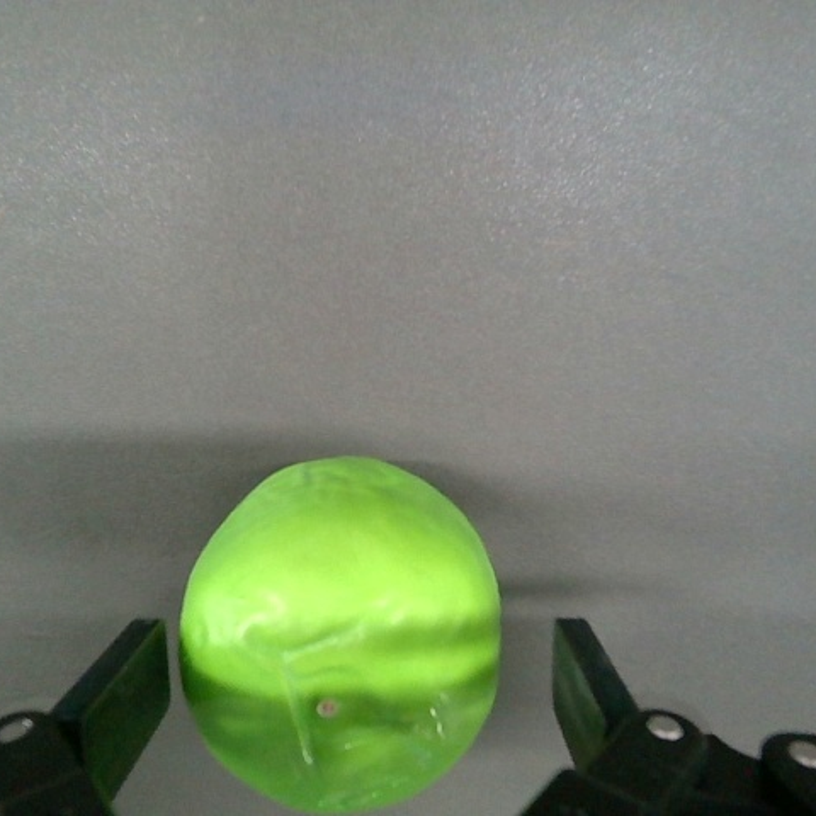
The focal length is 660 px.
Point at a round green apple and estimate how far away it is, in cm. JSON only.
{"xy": [339, 636], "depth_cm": 12.6}
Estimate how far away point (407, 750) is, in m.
0.130
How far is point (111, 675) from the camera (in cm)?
12.4
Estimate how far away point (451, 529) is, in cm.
14.8
